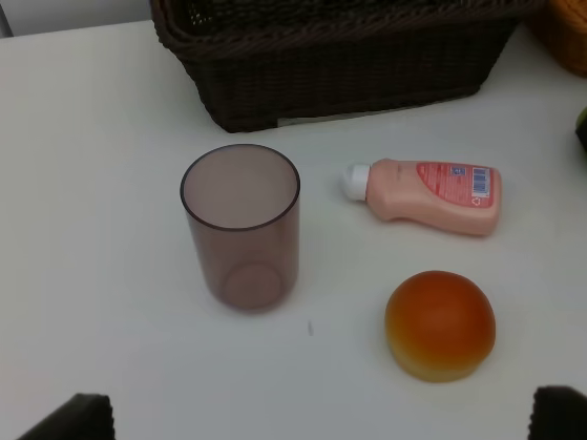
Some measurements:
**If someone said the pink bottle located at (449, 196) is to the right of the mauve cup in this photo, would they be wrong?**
no

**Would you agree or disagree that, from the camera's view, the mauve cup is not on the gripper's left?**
disagree

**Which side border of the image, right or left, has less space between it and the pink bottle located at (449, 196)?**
right

